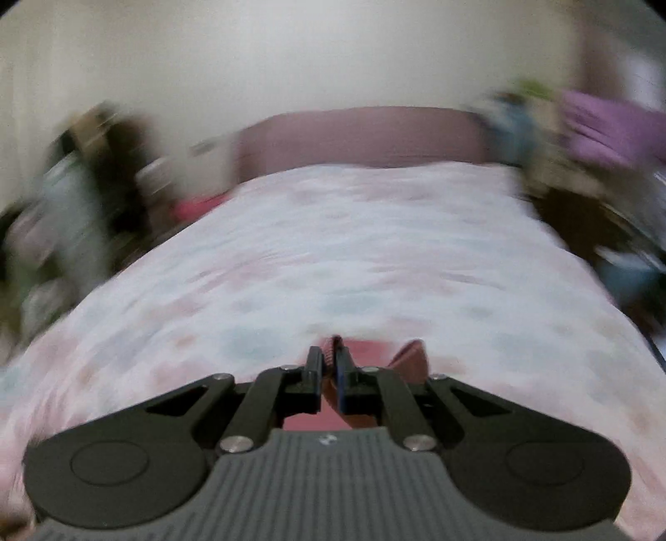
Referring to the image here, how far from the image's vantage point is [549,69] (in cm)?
149.1

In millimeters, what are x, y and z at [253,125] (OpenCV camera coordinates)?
(-613, -1238, 2248)

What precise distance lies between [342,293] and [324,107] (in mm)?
1856

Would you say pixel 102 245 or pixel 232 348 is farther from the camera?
pixel 102 245

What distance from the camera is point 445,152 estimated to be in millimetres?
1792

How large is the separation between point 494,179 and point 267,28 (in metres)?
2.06

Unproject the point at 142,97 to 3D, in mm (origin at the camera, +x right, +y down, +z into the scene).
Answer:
(-1803, -1764, 2245)

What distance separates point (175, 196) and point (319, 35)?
1.97 m

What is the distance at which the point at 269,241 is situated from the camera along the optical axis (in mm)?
1271

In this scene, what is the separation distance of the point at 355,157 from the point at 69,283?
7.034ft

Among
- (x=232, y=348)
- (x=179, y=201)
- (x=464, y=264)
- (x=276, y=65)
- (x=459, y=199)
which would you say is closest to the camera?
(x=232, y=348)

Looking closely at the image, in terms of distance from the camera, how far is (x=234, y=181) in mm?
2271

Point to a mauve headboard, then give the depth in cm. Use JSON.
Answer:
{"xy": [362, 135], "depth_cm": 192.2}

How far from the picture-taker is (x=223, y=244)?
1.30m

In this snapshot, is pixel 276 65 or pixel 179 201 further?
pixel 179 201

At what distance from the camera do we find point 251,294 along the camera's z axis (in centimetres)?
91.5

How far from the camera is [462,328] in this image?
695 mm

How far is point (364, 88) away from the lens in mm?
1996
